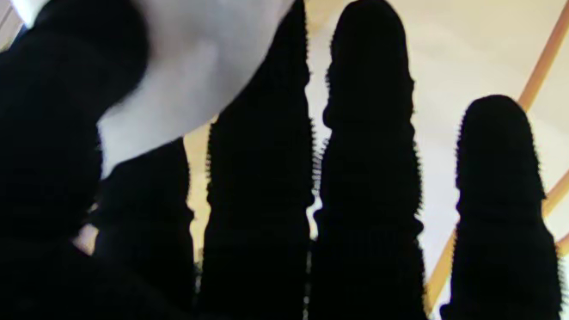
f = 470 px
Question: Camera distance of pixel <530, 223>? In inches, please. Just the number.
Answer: 4.7

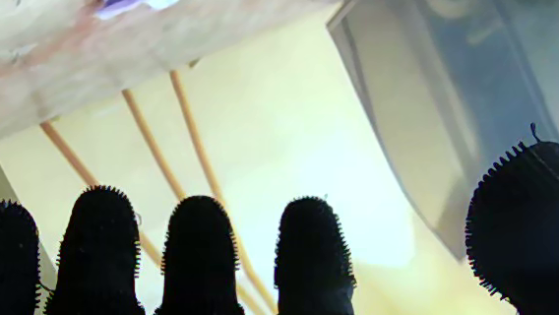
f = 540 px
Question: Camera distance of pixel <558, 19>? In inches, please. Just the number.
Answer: 39.4

